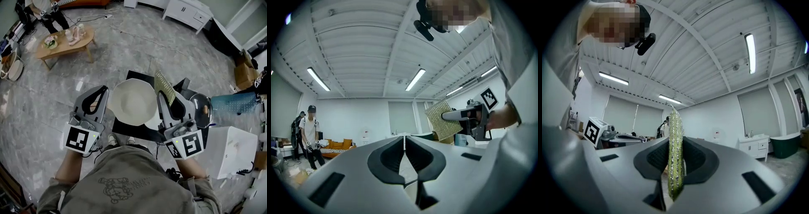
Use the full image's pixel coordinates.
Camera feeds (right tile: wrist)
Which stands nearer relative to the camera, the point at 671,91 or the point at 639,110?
the point at 671,91

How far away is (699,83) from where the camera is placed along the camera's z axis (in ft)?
7.403

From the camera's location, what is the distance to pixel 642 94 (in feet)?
10.449

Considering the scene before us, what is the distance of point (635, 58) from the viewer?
129.0cm

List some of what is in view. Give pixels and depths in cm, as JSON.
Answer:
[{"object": "scrubber", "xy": [676, 125], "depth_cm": 9.3}]

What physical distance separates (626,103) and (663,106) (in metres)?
2.417

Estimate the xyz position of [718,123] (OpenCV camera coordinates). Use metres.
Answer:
(1.833, 0.782, 2.491)

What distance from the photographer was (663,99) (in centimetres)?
370.4

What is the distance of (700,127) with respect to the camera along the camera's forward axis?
3115 mm

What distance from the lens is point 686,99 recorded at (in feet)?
10.431

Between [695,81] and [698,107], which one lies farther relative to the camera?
[698,107]

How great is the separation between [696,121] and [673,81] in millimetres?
2473

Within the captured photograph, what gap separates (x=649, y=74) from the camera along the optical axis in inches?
74.04

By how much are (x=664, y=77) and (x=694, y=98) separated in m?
2.071

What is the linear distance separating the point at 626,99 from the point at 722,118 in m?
5.067

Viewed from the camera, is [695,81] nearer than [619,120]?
Yes

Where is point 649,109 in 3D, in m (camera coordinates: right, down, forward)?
(-1.883, 0.214, 4.015)

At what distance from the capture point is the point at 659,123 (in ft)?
14.003
